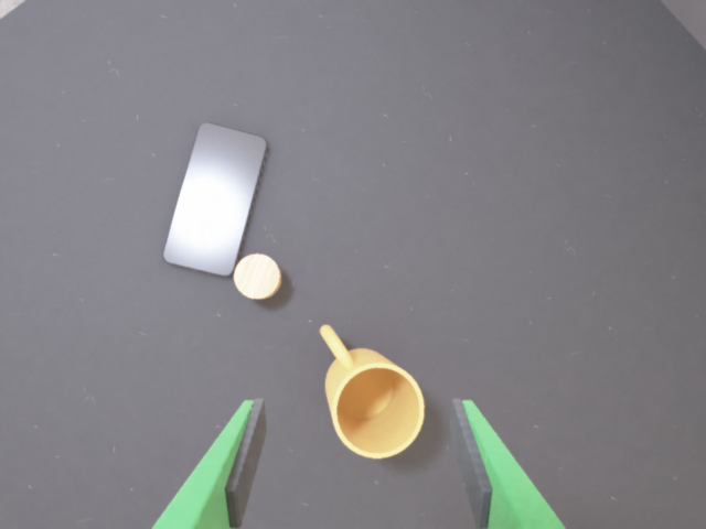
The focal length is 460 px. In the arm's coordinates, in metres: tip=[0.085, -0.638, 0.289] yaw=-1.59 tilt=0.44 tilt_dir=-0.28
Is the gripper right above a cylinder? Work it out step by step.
Cylinder: at (257, 277)
Going straight down, the gripper lands at: (317, 331)
Gap right in the image ≈ -0.054 m
Gap up in the image ≈ 0.050 m
Image right, in the arm's axes = (cos(yaw), sin(yaw)) = (cos(-1.59), sin(-1.59)) = (-0.019, -1.000)
Image up, in the arm's axes = (-sin(yaw), cos(yaw)) = (1.000, -0.019)
Move = gap right × image right + gap up × image up = -0.054 × (-0.019, -1.000) + 0.050 × (1.000, -0.019) = (0.051, 0.053) m
New position = tip + move = (0.085, -0.638) + (0.051, 0.053) = (0.136, -0.585) m
Distance to move = √(0.051² + 0.053²) = 0.074 m
Lined up (within 0.02 m)? 0.074 ≥ 0.02, so no
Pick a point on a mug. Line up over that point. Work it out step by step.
Mug: at (371, 400)
Going straight down, the gripper lands at: (317, 331)
Gap right in the image ≈ 0.051 m
Gap up in the image ≈ -0.066 m
Image right, in the arm's axes = (cos(yaw), sin(yaw)) = (cos(-1.59), sin(-1.59)) = (-0.019, -1.000)
Image up, in the arm's axes = (-sin(yaw), cos(yaw)) = (1.000, -0.019)
Move = gap right × image right + gap up × image up = 0.051 × (-0.019, -1.000) + (-0.066) × (1.000, -0.019) = (-0.067, -0.050) m
New position = tip + move = (0.085, -0.638) + (-0.067, -0.050) = (0.018, -0.688) m
Distance to move = √((-0.067)² + (-0.050)²) = 0.084 m
Lined up to begin with (within 0.02 m)? 0.084 ≥ 0.02, so no
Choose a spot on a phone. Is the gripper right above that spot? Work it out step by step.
Phone: at (215, 200)
Going straight down, the gripper lands at: (317, 331)
Gap right in the image ≈ -0.097 m
Gap up in the image ≈ 0.124 m
Image right, in the arm's axes = (cos(yaw), sin(yaw)) = (cos(-1.59), sin(-1.59)) = (-0.019, -1.000)
Image up, in the arm's axes = (-sin(yaw), cos(yaw)) = (1.000, -0.019)
Move = gap right × image right + gap up × image up = -0.097 × (-0.019, -1.000) + 0.124 × (1.000, -0.019) = (0.126, 0.095) m
New position = tip + move = (0.085, -0.638) + (0.126, 0.095) = (0.211, -0.543) m
Distance to move = √(0.126² + 0.095²) = 0.158 m
Lined up (within 0.02 m)? 0.158 ≥ 0.02, so no
